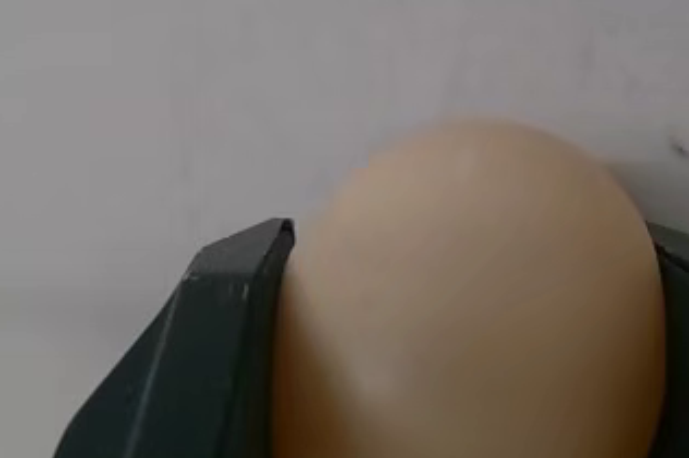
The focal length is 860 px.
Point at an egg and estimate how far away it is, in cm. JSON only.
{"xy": [463, 360], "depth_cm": 7.3}
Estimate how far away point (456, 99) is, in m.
0.115
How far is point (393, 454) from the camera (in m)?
0.073
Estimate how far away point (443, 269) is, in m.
0.076
